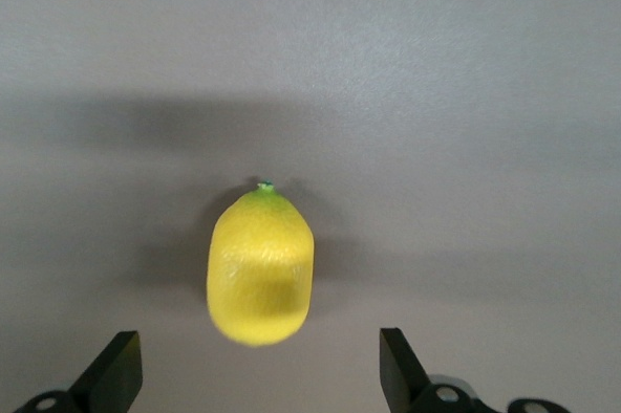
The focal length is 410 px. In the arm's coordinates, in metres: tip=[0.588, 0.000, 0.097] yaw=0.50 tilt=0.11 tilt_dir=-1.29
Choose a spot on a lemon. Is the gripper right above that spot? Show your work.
Lemon: pixel (260, 254)
Where the gripper would land: (267, 285)
Gap right in the picture ≈ -0.003 m
Gap up in the picture ≈ 0.017 m
Picture right, in the arm's axes = (cos(yaw), sin(yaw)) = (cos(0.50), sin(0.50)) = (0.878, 0.479)
Picture up, in the arm's axes = (-sin(yaw), cos(yaw)) = (-0.479, 0.878)
Move = gap right × picture right + gap up × picture up = -0.003 × (0.878, 0.479) + 0.017 × (-0.479, 0.878) = (-0.011, 0.013) m
Target = tip + move = (0.588, 0.000) + (-0.011, 0.013) = (0.577, 0.013) m
Distance to move = √((-0.011)² + 0.013²) = 0.017 m
Lined up (within 0.02 m)? 0.017 < 0.02, so yes
